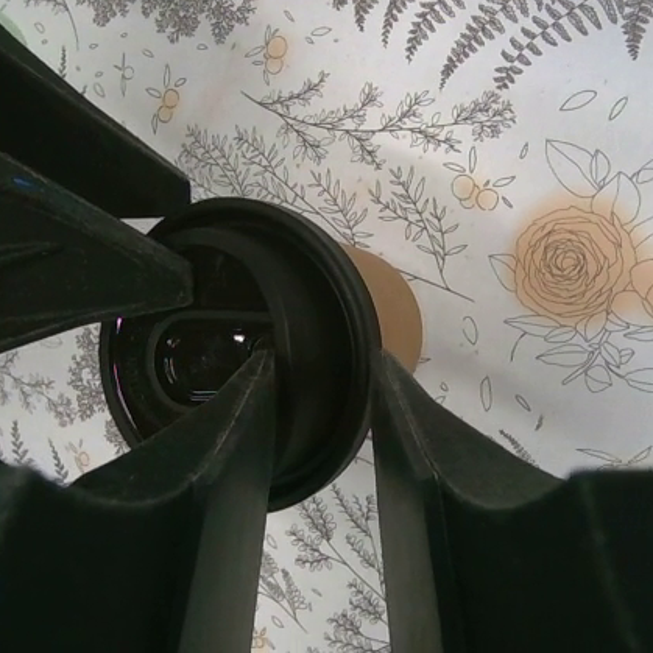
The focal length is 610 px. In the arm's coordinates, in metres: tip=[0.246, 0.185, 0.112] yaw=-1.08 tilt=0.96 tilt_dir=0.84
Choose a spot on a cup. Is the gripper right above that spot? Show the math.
Cup: at (395, 314)
Where the gripper would land: (323, 364)
Offset right in the picture ≈ -0.015 m (measured in the arm's xy plane; from this camera angle, the point appears right of the landing spot)
Offset up in the picture ≈ 0.008 m
Picture right, in the arm's axes = (cos(yaw), sin(yaw)) = (cos(-1.08), sin(-1.08)) = (0.471, -0.882)
Picture up, in the arm's axes = (-sin(yaw), cos(yaw)) = (0.882, 0.471)
Move = offset right × picture right + offset up × picture up = -0.015 × (0.471, -0.882) + 0.008 × (0.882, 0.471) = (0.000, 0.017) m
New position = tip + move = (0.246, 0.185) + (0.000, 0.017) = (0.246, 0.202) m
Length of the move = √(0.000² + 0.017²) = 0.017 m
Lined up (within 0.02 m)? 0.017 < 0.02, so yes
